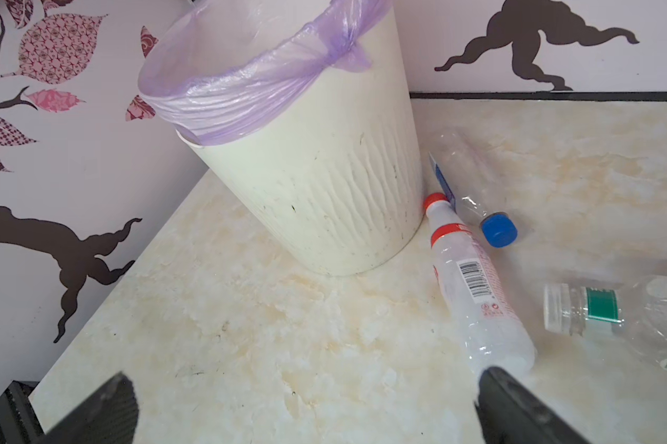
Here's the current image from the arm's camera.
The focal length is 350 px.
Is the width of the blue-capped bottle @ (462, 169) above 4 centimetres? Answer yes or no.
Yes.
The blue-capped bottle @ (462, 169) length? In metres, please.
Around 0.159 metres long.
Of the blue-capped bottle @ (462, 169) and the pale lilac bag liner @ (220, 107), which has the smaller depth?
The pale lilac bag liner is the nearer one.
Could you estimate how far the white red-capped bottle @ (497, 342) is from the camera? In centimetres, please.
29.2 centimetres.
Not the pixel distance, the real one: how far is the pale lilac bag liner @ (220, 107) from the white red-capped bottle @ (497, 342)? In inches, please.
Looks like 11.2 inches.
